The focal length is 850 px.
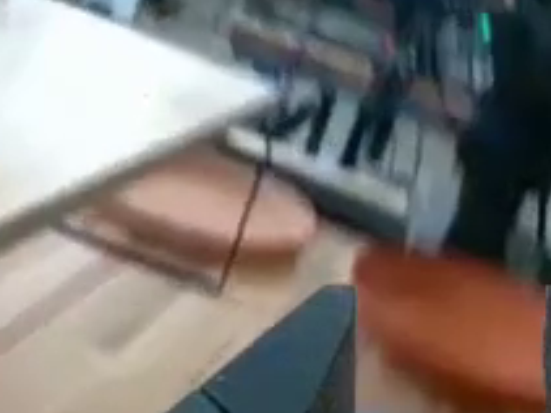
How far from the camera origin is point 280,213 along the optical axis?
71.5 centimetres

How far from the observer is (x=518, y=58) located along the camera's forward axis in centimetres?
59.0

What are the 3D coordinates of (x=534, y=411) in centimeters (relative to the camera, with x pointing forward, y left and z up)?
(54.1, -17.0, -13.4)

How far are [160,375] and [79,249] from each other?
0.473 ft

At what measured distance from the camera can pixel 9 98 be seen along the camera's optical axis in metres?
0.349

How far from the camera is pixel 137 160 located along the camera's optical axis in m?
0.334

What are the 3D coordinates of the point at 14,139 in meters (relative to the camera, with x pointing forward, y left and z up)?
(0.307, 0.089, 0.023)

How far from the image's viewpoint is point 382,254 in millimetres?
669

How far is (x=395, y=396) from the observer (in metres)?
0.522

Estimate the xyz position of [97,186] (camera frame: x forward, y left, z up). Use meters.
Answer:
(0.307, 0.061, 0.007)

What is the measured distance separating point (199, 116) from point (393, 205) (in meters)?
0.441

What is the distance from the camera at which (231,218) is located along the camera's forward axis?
689 millimetres

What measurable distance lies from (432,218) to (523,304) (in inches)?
5.49

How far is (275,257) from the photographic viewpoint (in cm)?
66.4

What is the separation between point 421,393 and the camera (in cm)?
53.5
